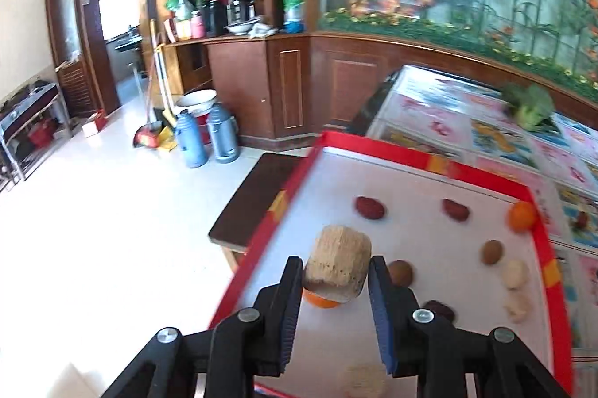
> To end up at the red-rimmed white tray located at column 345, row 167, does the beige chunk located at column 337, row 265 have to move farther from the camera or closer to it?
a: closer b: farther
b: farther
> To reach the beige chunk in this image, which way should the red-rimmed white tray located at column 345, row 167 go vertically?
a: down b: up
a: down
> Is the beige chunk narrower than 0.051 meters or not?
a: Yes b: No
a: Yes
